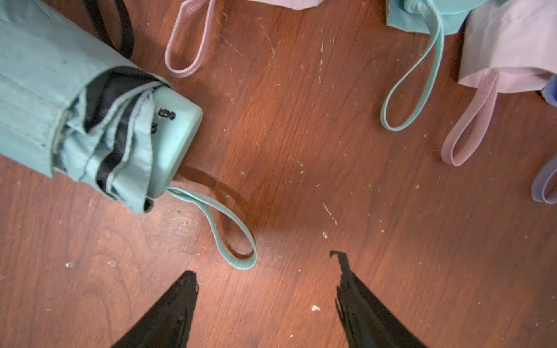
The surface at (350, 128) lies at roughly 0.137m from the camera.
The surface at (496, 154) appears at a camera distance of 0.155m.
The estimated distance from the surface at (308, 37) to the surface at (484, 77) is 0.120m.
